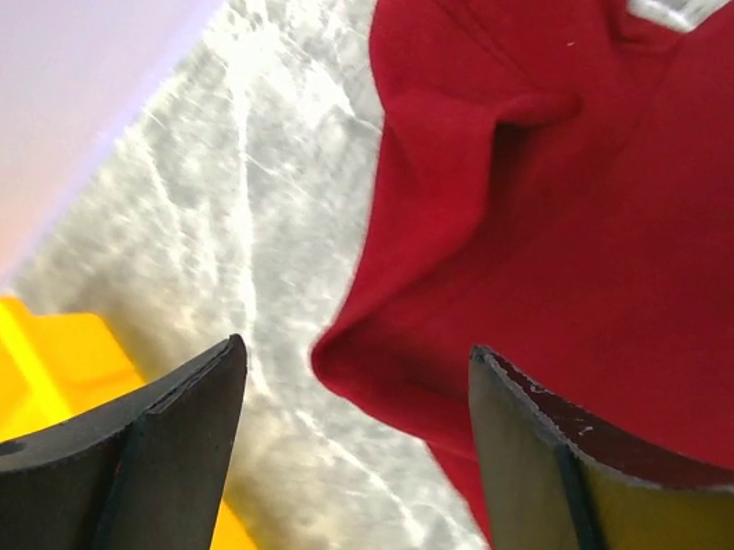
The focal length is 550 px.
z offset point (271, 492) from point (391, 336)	1.7 inches
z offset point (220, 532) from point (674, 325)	3.0 inches
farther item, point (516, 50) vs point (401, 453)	point (401, 453)
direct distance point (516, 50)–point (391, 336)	4.9 inches
